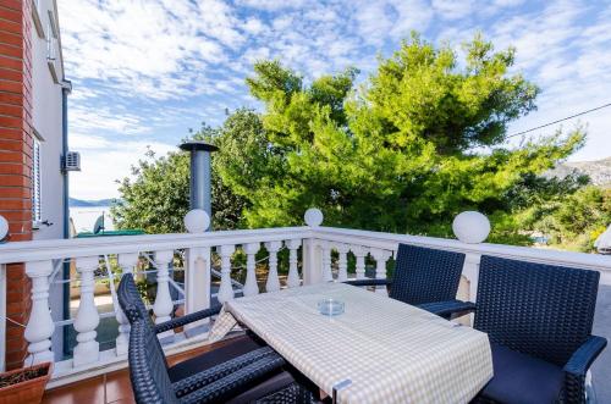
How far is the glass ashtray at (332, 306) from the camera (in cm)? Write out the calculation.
Edges: (318, 306), (344, 306)
Physical size ≈ 12.2 cm
Apparent size = 344 − 318 = 26 px
Focal length ≈ 320 px
Distance = focal length × physical size / apparent size = 320 × 12.2 / 26 = 150.2 cm
